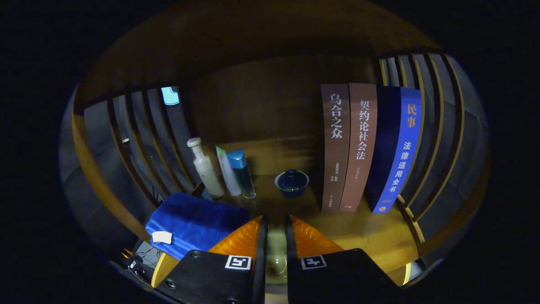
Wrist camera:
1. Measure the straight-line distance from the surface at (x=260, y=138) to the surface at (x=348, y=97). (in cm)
That's roughly 27.0 cm.
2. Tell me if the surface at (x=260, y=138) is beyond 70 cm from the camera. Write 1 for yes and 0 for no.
0
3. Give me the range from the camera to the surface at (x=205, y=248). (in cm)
16.3 cm or so.
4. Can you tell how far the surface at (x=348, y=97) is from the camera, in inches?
6.4 in from the camera.
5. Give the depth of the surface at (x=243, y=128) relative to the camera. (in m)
I'd estimate 0.395 m.
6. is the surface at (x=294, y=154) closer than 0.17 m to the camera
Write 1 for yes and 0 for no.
0
